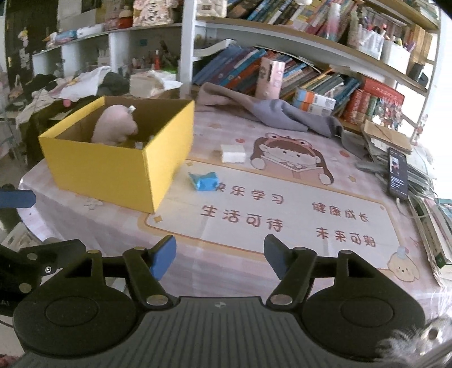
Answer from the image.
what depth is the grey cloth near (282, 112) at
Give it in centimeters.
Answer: ~61.1 cm
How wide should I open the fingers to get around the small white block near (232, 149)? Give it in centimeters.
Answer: ~5.1 cm
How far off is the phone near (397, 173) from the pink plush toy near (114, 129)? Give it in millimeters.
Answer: ~708 mm
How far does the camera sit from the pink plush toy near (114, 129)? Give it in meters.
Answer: ~0.367 m
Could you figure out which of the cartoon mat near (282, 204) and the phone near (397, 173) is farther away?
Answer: The phone
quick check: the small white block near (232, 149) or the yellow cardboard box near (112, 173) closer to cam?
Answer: The yellow cardboard box
